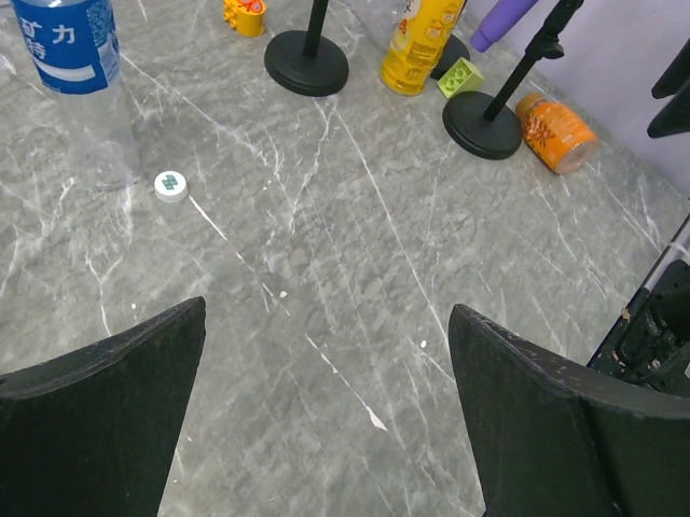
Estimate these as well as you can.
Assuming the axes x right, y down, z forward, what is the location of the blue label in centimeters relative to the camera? [-17.7, -14.3, 27.0]
